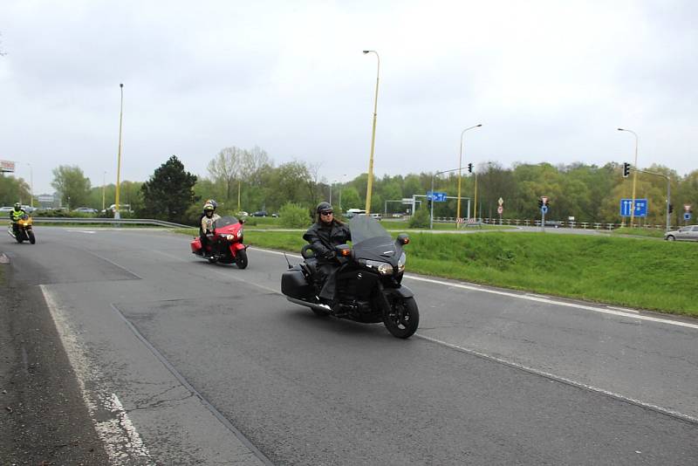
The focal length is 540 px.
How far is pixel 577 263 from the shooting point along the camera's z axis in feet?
91.6

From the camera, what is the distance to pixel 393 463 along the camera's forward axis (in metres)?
3.34

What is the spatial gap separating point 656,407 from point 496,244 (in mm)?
26784

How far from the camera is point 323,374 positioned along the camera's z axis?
5141 millimetres

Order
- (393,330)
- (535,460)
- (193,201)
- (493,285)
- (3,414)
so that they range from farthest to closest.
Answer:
1. (193,201)
2. (493,285)
3. (393,330)
4. (3,414)
5. (535,460)

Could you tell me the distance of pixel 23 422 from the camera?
3.90 m

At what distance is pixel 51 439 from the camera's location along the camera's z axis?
364 centimetres

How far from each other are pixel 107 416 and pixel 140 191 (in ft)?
206

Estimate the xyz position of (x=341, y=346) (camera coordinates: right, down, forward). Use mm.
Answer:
(-87, 1326, 6285)

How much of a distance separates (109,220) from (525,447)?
43.6 meters

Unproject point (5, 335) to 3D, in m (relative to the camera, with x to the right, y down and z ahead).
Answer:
(-4.15, 1.24, 6.48)

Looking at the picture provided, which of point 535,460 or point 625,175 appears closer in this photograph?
point 535,460

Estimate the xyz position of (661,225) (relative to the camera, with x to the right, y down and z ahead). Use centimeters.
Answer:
(4135, -98, 7081)

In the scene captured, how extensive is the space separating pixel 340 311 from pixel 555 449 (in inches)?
152

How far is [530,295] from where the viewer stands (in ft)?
35.5

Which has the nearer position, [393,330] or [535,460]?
[535,460]

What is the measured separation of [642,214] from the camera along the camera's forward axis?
55312 millimetres

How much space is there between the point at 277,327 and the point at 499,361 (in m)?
2.99

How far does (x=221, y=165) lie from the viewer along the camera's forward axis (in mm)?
79625

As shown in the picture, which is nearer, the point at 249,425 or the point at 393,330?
the point at 249,425

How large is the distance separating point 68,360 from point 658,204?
286 ft

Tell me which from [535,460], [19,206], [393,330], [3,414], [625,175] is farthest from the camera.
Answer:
[625,175]

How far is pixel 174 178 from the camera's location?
5528 centimetres
